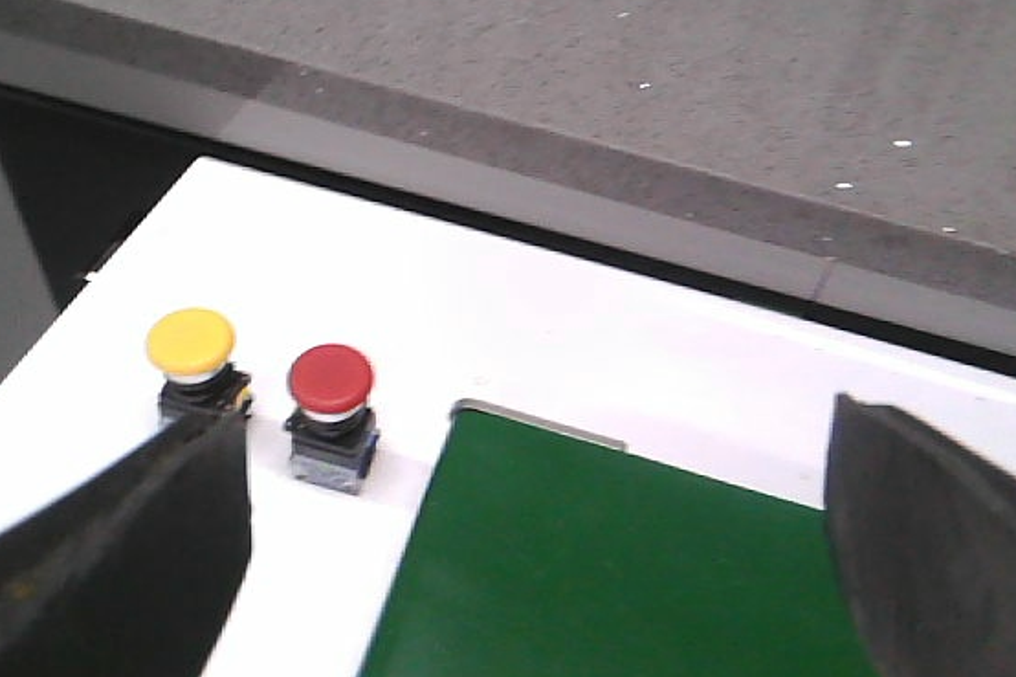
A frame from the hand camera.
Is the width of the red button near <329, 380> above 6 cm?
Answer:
Nope
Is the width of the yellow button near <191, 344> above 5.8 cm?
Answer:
Nope
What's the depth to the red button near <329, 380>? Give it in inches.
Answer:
Approx. 15.8 in
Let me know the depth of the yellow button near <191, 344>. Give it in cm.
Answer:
Approx. 40.7 cm
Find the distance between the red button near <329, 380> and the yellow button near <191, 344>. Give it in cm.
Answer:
Approx. 6.5 cm
